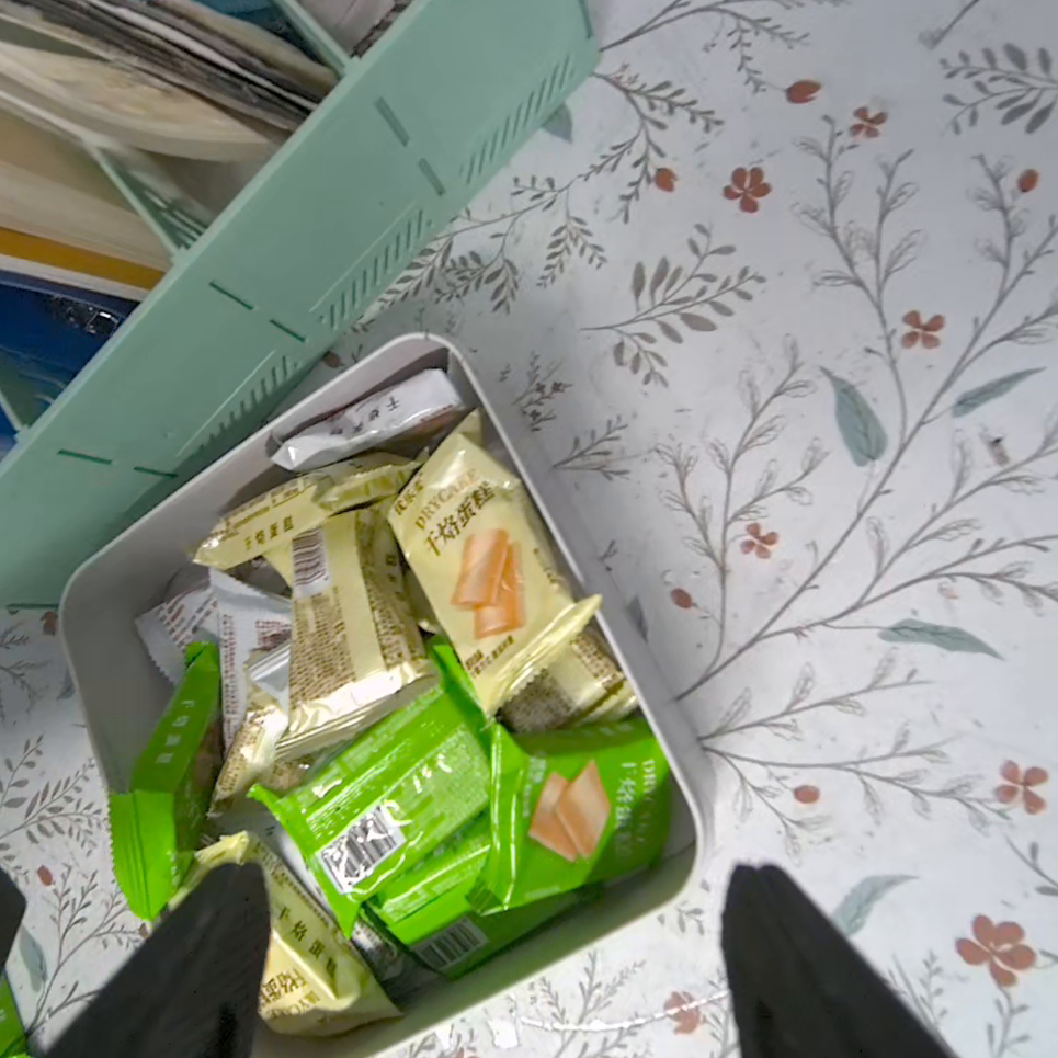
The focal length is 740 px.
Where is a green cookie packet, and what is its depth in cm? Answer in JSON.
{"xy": [581, 785], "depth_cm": 22.8}
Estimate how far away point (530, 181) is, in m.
0.315
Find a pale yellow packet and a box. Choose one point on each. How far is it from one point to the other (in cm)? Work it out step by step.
Pale yellow packet: pixel (471, 534), depth: about 24.5 cm
Box: pixel (143, 566), depth: about 29.7 cm
Gap in the image plane: about 13.5 cm
Depth gap = 29.7 - 24.5 = 5.2 cm
Straight-line distance = sqrt(gap in the image plane^2 + depth gap^2) = sqrt(13.5^2 + 5.2^2) = 14.5 cm
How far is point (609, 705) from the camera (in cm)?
24.3
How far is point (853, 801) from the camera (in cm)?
24.5
